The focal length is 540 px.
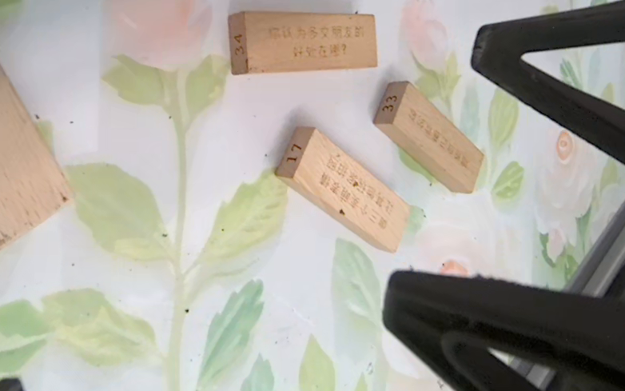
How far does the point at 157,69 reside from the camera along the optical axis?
0.208 meters

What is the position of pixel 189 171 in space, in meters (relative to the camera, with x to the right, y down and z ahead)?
(-0.052, -0.011, 0.222)

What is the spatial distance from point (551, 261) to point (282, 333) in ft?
0.761

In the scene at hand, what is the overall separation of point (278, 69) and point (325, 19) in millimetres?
35

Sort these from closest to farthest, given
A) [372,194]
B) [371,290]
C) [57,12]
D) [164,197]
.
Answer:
1. [57,12]
2. [164,197]
3. [372,194]
4. [371,290]

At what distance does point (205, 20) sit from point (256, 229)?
0.089 metres

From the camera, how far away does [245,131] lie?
23.6 centimetres

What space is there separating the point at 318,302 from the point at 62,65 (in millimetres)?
154

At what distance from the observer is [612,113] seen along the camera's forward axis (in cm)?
18.1

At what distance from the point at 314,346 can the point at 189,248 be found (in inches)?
3.27

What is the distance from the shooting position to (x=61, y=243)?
0.194 m

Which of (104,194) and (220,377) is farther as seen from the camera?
(220,377)

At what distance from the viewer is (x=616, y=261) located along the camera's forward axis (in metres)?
0.459

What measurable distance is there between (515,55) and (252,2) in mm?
115

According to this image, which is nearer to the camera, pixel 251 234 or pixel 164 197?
pixel 164 197

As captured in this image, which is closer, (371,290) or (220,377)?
(220,377)

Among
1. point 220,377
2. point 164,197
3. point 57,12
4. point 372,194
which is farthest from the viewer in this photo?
point 372,194

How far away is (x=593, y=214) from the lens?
17.19 inches

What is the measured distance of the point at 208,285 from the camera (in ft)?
0.763

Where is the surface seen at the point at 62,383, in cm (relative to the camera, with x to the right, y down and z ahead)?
(-8.9, 6.0, 20.0)

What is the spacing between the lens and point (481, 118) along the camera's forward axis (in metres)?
0.341

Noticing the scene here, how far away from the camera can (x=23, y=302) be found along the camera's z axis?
0.189 metres

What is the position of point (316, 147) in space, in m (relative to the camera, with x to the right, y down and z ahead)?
(0.001, -0.022, 0.244)
